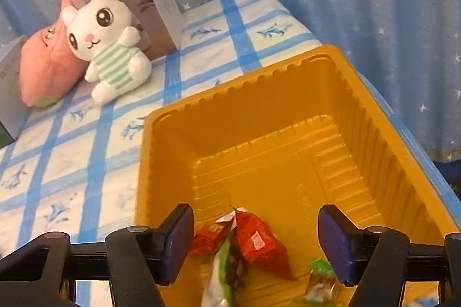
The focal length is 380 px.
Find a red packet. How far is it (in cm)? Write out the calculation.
Position in the image: (261, 248)
Opposite edges: (246, 261), (274, 236)
Span in pixels = sqrt((274 - 246)**2 + (261 - 236)**2) = 38 px
True span ~ 2.8 cm
Distance from the camera = focal length * true span / span in pixels = 380 * 2.8 / 38 = 28.0 cm
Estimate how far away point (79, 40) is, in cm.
54.1
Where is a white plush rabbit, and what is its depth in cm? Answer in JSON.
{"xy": [104, 39], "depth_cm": 53.5}
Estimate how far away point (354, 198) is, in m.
0.316
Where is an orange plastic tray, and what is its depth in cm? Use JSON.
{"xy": [288, 139], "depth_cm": 39.6}
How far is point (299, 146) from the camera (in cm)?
38.5
